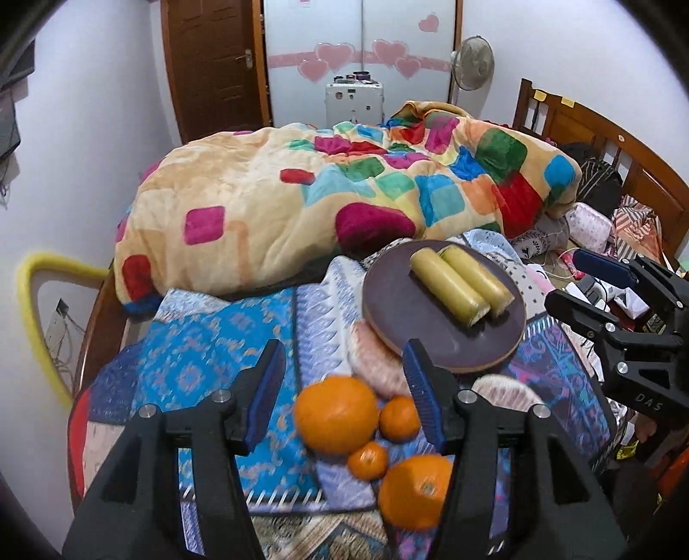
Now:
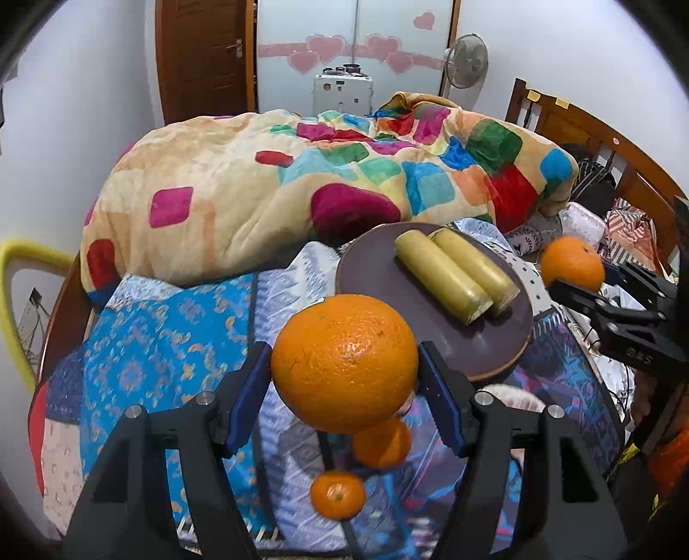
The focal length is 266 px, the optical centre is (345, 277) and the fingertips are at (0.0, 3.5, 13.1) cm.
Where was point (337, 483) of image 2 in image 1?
[368, 449]
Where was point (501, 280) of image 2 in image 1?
[499, 290]
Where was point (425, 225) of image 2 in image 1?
[436, 242]
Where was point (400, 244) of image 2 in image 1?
[414, 261]
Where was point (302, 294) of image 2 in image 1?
[335, 304]
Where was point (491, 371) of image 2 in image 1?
[487, 364]
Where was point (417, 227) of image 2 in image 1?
[428, 244]
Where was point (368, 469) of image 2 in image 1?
[391, 441]
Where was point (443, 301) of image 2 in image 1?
[450, 308]
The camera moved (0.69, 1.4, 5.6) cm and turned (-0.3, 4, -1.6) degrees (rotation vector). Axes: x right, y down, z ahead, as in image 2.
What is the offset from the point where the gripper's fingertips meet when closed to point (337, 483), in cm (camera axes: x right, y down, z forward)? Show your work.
Match in image 1: (368, 449)
Lens distortion: too large to triangulate
Depth: about 11.8 cm
Right of the camera: about -0.4 cm
Down from the camera: about 11.8 cm
From the fingertips = (right, down, depth) - fingertips = (-0.4, 11.8, 11.8) - (0.0, 3.5, 13.1) = (-0.4, 8.3, -1.3) cm
Would closing now pinch that exact spot? no
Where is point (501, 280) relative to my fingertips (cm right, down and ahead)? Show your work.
Match in image 1: (499, 290)
Lens distortion: large, but it has little effect on this depth
Corrected for the turn = (499, 290) rotated by (0.3, -4, 1.6) degrees = (475, 292)
Shift in x = 475 - 501 = -26 px
Pixels from centre = 475 - 345 = 130 px
Depth = (focal length * move right - pixels from centre * move ahead) / shift = (266 * 0.69 - 130 * 5.6) / (-26) = (183.54 - 728) / (-26) = -544.46 / (-26) = 20.9 cm
Right of the camera: about 14.1 cm
Down from the camera: about 0.3 cm
From the fingertips = (right, down, depth) - fingertips = (14.1, 0.3, 20.9) - (0.0, 3.5, 13.1) = (14.1, -3.2, 7.8) cm
Would closing now pinch that exact spot? no
